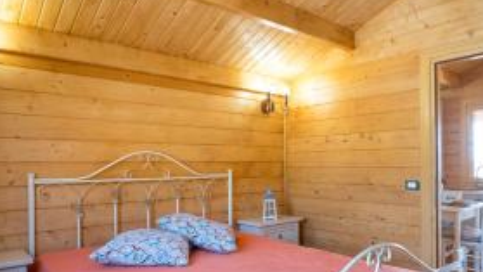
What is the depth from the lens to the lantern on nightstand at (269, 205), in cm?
408.0
